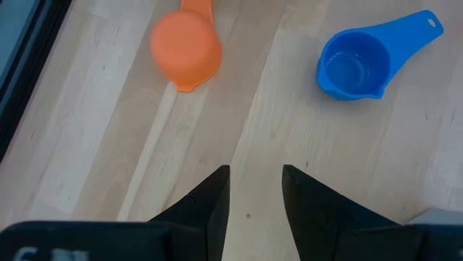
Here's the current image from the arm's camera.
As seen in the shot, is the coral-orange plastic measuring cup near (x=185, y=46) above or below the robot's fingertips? above
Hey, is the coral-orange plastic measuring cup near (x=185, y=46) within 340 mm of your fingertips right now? yes
